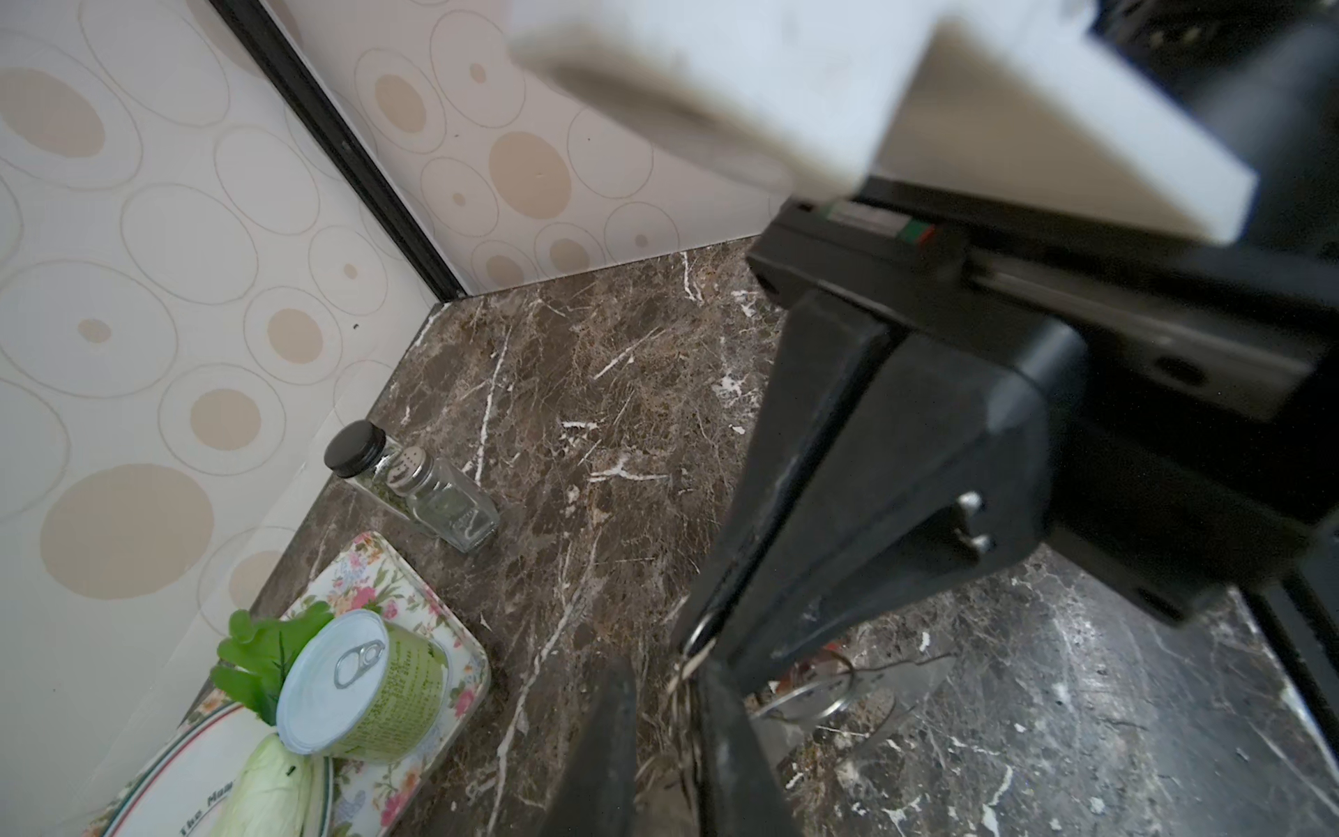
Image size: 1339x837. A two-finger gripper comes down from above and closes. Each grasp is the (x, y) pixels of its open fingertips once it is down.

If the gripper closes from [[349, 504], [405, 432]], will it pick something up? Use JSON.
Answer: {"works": true}

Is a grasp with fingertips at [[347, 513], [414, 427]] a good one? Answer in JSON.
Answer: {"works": true}

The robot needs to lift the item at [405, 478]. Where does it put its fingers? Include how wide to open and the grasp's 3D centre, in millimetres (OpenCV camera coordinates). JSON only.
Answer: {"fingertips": [[371, 508], [421, 442]], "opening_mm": 58, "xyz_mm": [-205, 39, 360]}

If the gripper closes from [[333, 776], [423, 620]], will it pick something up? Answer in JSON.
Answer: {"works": true}

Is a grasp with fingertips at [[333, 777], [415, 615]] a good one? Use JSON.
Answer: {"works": true}

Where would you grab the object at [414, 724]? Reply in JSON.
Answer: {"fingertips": [[317, 766], [407, 612]]}

